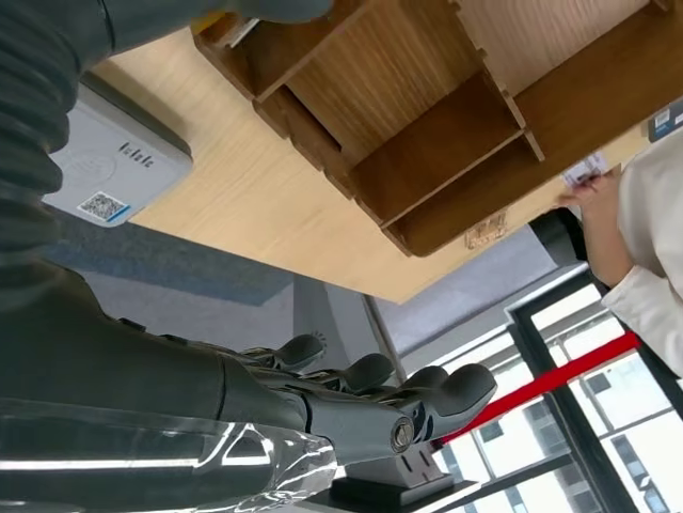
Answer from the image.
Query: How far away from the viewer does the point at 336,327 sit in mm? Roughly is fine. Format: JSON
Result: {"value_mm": 1432}
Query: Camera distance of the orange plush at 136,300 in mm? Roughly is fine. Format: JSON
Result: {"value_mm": null}
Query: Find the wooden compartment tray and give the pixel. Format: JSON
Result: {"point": [451, 139]}
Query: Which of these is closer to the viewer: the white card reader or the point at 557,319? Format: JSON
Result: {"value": "white card reader"}
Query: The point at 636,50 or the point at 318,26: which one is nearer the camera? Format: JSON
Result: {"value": "point at 318,26"}
